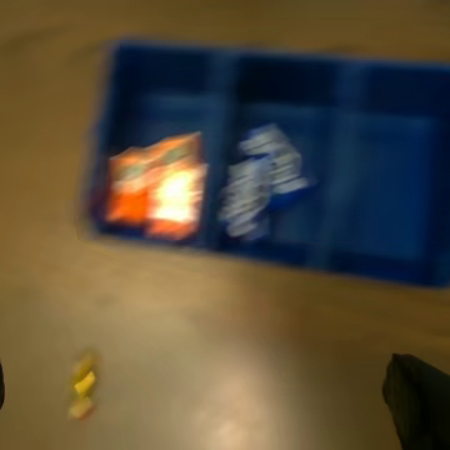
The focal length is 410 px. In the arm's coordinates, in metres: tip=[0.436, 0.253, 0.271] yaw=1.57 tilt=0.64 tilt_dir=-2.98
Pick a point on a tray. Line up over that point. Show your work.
Tray: pixel (400, 163)
Where the gripper would land: (236, 303)
Offset right in the picture ≈ 0.149 m
Offset up in the picture ≈ 0.132 m
Picture right, in the arm's axes = (cos(yaw), sin(yaw)) = (cos(1.57), sin(1.57)) = (0.001, 1.000)
Picture up, in the arm's axes = (-sin(yaw), cos(yaw)) = (-1.000, 0.001)
Move = offset right × picture right + offset up × picture up = 0.149 × (0.001, 1.000) + 0.132 × (-1.000, 0.001) = (-0.132, 0.149) m
Target = tip + move = (0.436, 0.253) + (-0.132, 0.149) = (0.304, 0.402) m
Length of the move = √((-0.132)² + 0.149²) = 0.199 m
Lined up already (within 0.02 m)? 0.199 ≥ 0.02, so no
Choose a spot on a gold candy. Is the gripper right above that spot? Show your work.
Gold candy: pixel (84, 384)
Where the gripper would land: (236, 303)
Offset right in the picture ≈ -0.141 m
Offset up in the picture ≈ -0.080 m
Picture right, in the arm's axes = (cos(yaw), sin(yaw)) = (cos(1.57), sin(1.57)) = (0.001, 1.000)
Picture up, in the arm's axes = (-sin(yaw), cos(yaw)) = (-1.000, 0.001)
Move = offset right × picture right + offset up × picture up = -0.141 × (0.001, 1.000) + (-0.080) × (-1.000, 0.001) = (0.080, -0.141) m
Target = tip + move = (0.436, 0.253) + (0.080, -0.141) = (0.516, 0.112) m
Length of the move = √(0.080² + (-0.141)²) = 0.162 m
Lined up (within 0.02 m)? 0.162 ≥ 0.02, so no
